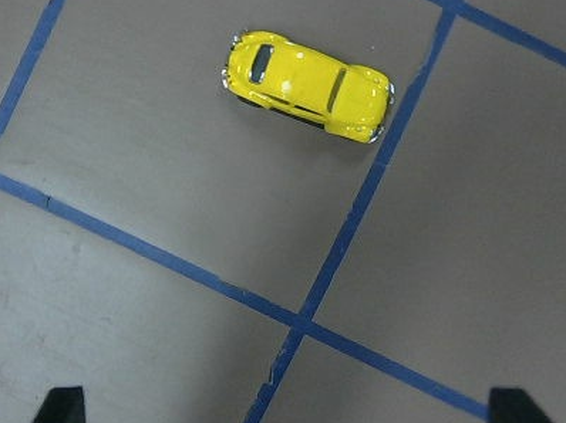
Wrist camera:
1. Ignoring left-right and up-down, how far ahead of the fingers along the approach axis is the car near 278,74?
10.3in.
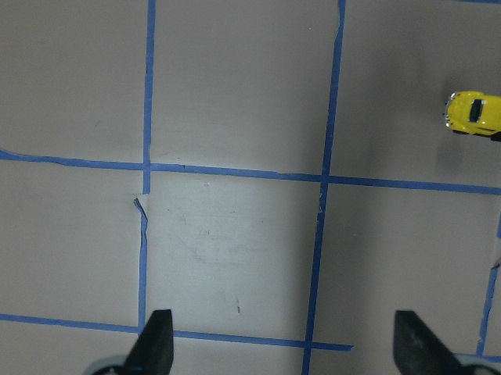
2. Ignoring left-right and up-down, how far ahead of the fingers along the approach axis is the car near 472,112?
10.3in.
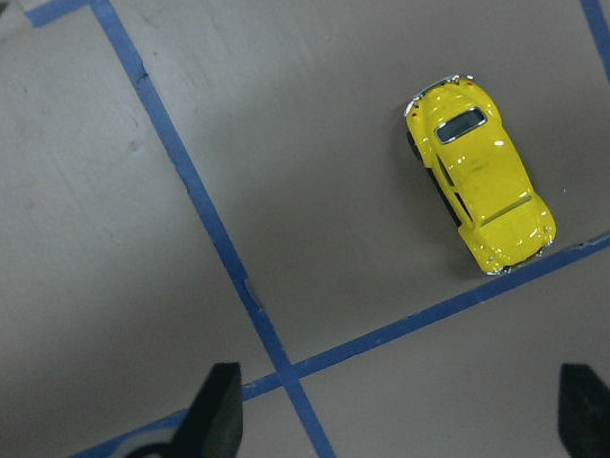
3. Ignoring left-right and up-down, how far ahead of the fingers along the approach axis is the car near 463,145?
4.2in.
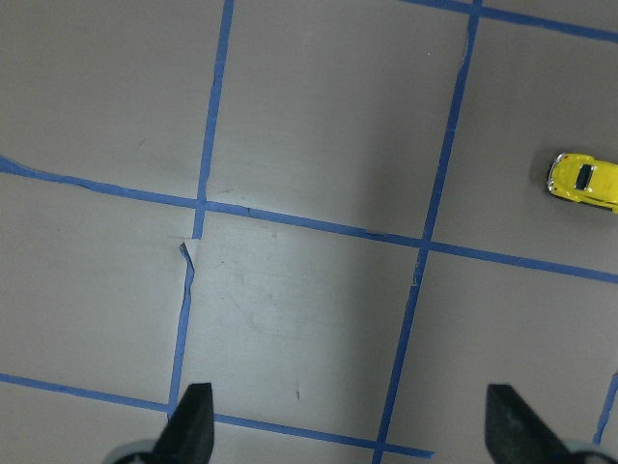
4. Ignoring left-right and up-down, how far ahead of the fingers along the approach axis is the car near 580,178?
11.3in.
